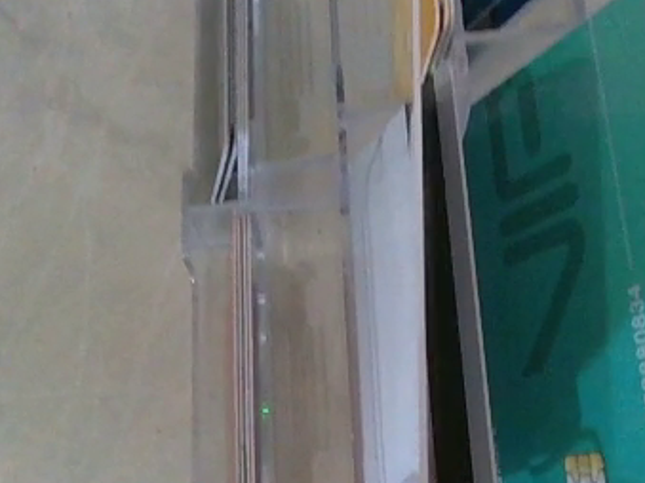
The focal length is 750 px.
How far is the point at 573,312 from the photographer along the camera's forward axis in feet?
0.381

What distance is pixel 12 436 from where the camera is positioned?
0.744ft

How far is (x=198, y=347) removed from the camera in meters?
0.224

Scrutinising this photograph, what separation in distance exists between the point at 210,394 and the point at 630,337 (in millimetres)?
140

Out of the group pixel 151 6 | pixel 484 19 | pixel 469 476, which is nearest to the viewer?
pixel 469 476

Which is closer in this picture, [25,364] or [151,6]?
[25,364]

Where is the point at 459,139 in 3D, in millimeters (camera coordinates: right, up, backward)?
(23, 17, -126)

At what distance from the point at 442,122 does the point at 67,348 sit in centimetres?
15.0

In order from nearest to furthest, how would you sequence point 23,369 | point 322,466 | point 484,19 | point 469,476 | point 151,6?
point 469,476 → point 484,19 → point 322,466 → point 23,369 → point 151,6

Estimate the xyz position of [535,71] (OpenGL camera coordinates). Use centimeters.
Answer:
(3.8, 3.1, -13.1)

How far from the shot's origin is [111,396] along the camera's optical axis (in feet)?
0.737

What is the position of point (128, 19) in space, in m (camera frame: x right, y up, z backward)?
(-0.065, 0.075, -0.265)

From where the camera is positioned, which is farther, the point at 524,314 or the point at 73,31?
the point at 73,31

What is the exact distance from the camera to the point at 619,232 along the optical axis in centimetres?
10.9

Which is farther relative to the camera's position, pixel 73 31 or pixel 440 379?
pixel 73 31

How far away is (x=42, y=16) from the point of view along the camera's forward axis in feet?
0.891

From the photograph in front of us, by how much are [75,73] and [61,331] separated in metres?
0.088

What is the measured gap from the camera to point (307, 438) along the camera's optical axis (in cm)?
20.7

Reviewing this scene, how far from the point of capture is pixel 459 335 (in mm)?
120

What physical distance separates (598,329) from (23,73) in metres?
0.222

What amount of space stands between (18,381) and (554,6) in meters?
0.186

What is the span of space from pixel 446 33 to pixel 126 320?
142 mm

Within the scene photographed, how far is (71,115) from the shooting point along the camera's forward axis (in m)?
0.257
